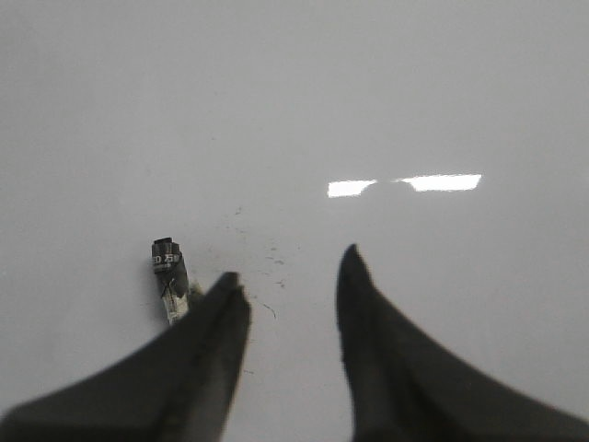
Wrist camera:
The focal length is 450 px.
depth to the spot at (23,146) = 353mm
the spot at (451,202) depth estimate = 351mm
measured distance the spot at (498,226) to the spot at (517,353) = 97mm
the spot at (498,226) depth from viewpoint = 349mm
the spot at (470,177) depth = 351mm
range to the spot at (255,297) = 352mm
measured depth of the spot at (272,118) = 354mm
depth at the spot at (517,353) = 346mm
